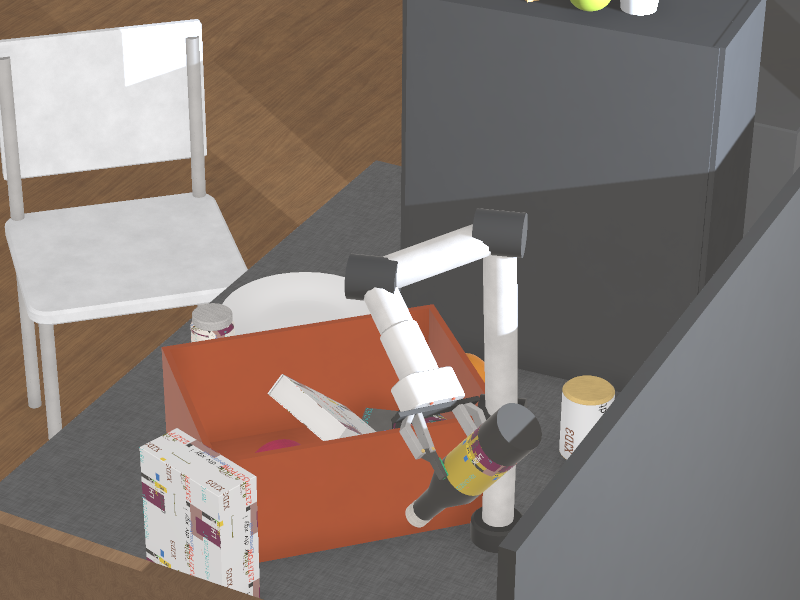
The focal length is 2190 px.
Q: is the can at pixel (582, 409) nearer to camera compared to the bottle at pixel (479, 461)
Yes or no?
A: no
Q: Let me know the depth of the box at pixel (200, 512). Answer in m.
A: 2.75 m
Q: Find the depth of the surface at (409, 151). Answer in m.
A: 3.23 m
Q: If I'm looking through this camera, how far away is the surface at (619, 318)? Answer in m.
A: 3.22 m
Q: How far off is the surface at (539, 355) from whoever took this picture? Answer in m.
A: 3.31 m
